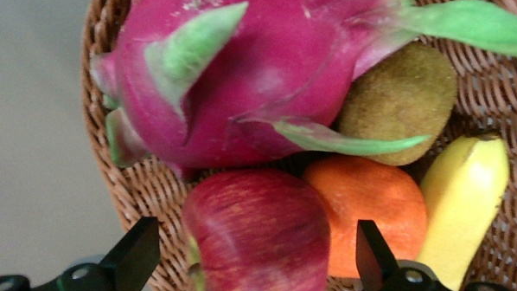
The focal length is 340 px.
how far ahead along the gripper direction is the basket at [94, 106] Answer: 26mm
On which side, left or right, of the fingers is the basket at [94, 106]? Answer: left
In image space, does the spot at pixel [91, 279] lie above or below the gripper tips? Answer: below
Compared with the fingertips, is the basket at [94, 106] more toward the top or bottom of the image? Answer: top
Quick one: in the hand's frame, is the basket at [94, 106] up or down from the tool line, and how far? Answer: up: 63mm
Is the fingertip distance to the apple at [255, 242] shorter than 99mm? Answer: yes
